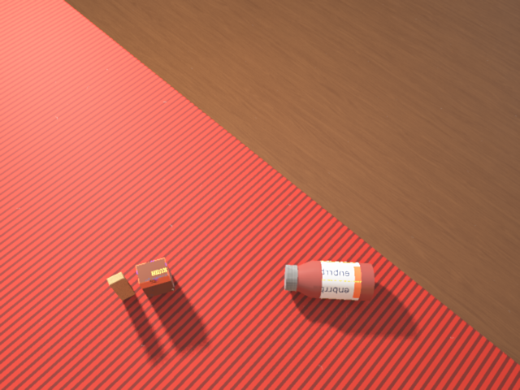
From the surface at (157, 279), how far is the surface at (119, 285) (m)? 0.043
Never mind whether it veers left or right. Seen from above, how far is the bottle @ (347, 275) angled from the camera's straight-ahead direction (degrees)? 90
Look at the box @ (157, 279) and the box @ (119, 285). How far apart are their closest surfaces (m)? 0.013
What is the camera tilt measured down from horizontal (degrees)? 61
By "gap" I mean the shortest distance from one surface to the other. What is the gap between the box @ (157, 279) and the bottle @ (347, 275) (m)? 0.132
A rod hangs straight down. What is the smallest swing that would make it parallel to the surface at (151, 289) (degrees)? 0
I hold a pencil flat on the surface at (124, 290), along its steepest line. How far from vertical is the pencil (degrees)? 0
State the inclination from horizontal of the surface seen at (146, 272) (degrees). 0
